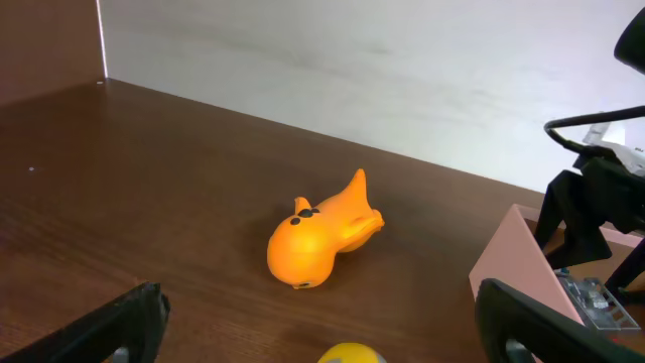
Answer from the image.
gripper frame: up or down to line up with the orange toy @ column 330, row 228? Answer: down
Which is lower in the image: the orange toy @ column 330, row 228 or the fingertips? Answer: the fingertips
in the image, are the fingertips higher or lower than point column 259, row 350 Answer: higher
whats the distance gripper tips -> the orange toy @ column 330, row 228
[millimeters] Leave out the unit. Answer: 205
